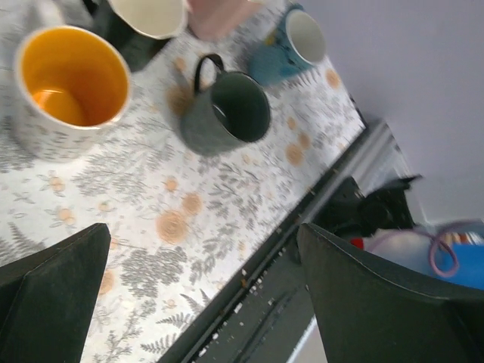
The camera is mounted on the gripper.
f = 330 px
Horizontal alignment with the black mug at [138, 28] requires moving which way, left or right?

Left.

How far must the end effector move forward until its tips are level with the handle at [212, 57]? (Unit: inches)

11 inches.

How far in the gripper's pointing direction does the black mug at [138, 28] lie beyond the fingertips? (Unit: inches)

9 inches.

